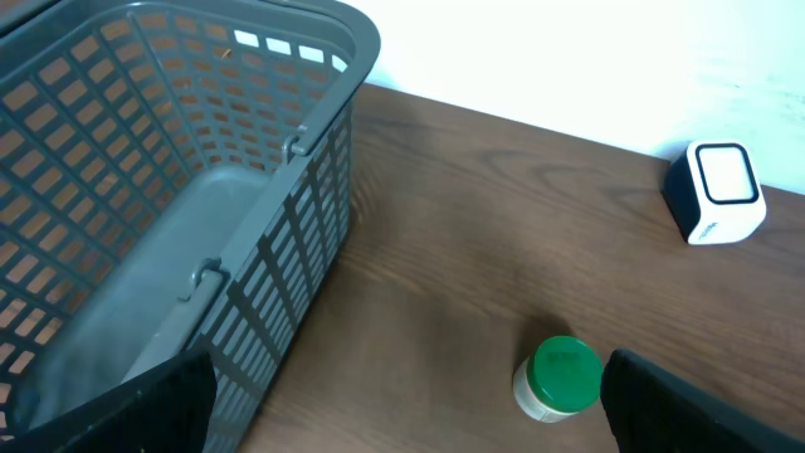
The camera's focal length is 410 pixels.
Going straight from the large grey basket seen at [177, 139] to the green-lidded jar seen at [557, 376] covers 50.1 centimeters.
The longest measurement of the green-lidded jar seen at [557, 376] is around 9.2 centimeters.
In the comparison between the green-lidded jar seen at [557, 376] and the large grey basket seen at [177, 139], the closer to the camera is the green-lidded jar.
